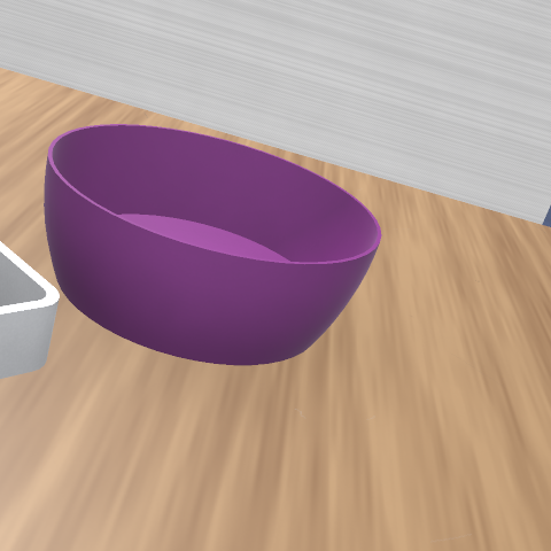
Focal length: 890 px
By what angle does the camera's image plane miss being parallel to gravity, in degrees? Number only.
23
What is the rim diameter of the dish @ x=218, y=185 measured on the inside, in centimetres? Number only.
12.1
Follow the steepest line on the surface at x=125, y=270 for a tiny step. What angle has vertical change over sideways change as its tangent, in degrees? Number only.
81
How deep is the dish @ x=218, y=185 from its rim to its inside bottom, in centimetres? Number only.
3.7
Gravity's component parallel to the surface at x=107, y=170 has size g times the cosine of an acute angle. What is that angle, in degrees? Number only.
11
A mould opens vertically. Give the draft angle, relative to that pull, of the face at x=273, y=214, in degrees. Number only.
14
